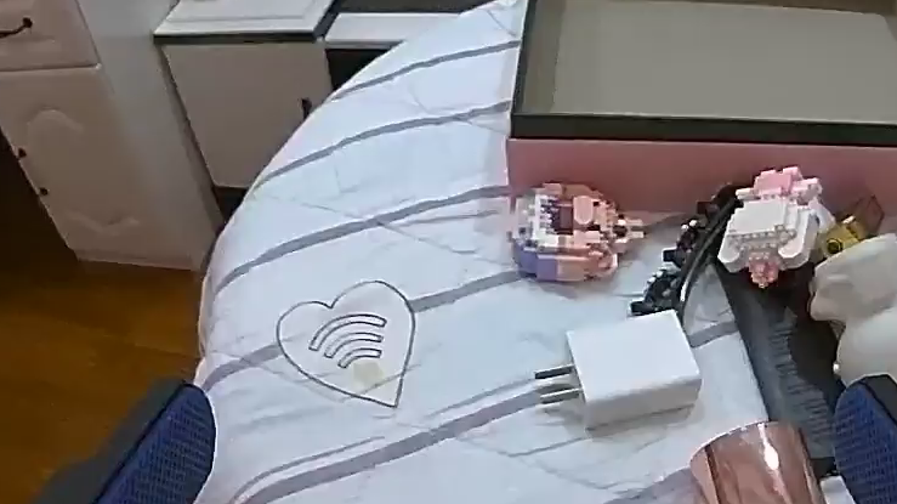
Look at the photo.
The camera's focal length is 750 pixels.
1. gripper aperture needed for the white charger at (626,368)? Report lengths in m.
0.042m.
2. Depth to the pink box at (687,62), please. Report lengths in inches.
19.1in.
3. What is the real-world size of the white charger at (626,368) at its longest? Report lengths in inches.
2.6in.
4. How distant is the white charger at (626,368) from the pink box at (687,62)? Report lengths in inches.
9.9in.
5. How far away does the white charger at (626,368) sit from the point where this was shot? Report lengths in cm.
29.9cm.
